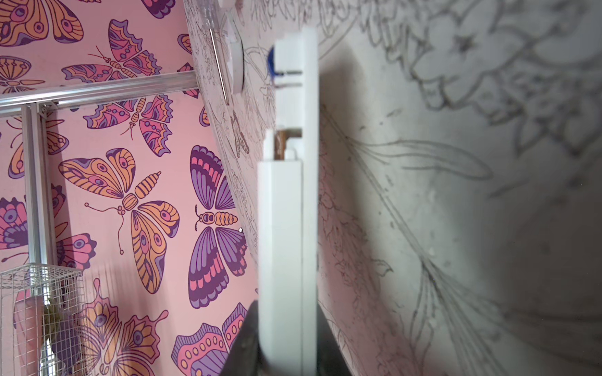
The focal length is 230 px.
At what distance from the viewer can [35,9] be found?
401mm

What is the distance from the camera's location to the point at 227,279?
533 mm

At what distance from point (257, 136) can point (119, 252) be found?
0.50 m

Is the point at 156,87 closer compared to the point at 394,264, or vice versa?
the point at 394,264

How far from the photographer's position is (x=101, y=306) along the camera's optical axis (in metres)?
0.46

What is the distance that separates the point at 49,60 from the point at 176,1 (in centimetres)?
31.8

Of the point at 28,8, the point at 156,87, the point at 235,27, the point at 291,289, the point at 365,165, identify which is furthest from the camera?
the point at 156,87

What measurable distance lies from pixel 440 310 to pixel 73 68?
2.633ft

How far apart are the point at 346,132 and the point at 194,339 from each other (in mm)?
562

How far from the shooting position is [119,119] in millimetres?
590

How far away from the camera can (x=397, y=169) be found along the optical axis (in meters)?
0.07

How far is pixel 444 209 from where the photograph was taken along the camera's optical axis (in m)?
0.06

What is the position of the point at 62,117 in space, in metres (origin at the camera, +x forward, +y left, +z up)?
(0.554, 0.620, 0.171)

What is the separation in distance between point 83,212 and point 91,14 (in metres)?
0.40

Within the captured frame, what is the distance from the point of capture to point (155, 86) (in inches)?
24.61

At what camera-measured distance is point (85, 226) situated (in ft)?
1.62

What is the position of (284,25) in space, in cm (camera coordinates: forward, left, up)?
(10.9, 0.8, 7.3)

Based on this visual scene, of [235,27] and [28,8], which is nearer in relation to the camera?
[235,27]

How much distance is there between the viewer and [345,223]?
108 millimetres

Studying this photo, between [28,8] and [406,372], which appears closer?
[406,372]

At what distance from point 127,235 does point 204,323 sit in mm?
259

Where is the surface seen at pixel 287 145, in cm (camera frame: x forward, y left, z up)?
(6.3, 0.4, 1.1)

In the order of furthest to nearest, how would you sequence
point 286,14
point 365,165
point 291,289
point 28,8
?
point 28,8
point 286,14
point 365,165
point 291,289
